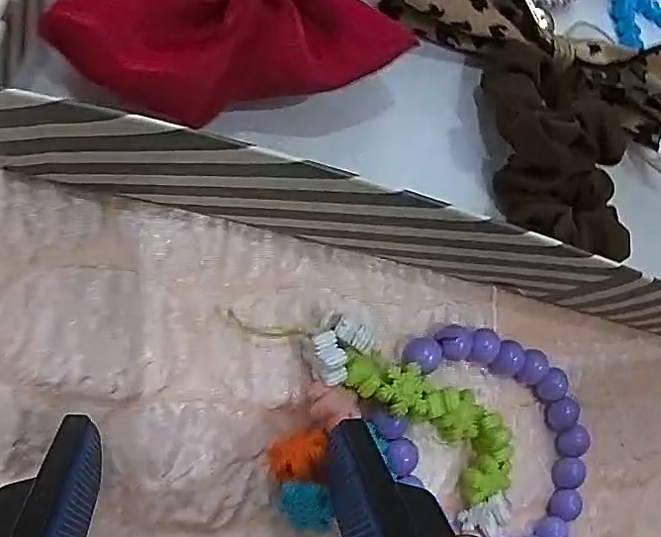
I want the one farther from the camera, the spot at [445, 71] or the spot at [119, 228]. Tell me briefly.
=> the spot at [445, 71]
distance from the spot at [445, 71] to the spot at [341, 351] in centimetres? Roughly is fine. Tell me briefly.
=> 9 cm or so.
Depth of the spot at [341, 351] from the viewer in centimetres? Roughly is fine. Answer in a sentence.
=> The depth is 14 cm.
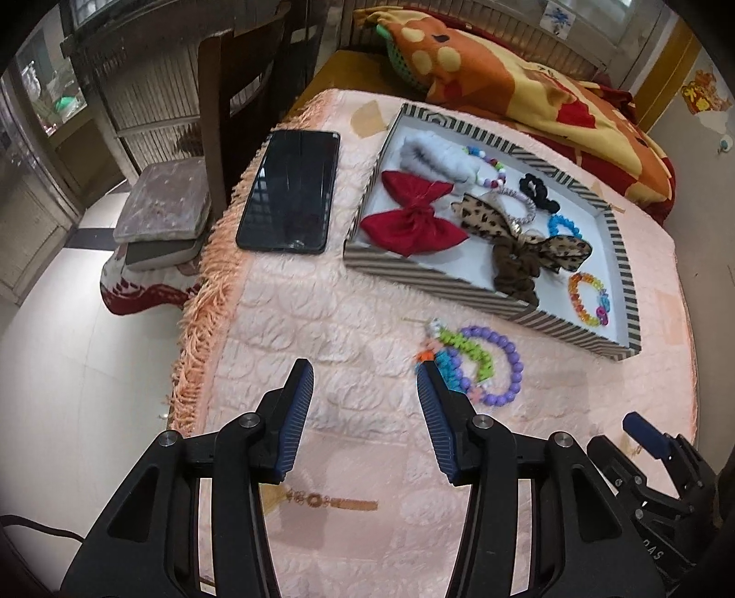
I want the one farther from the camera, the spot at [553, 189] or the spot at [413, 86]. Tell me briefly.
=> the spot at [413, 86]
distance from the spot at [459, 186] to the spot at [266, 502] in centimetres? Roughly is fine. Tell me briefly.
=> 31 cm or so.
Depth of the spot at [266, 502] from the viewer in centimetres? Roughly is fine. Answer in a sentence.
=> The depth is 15 cm.
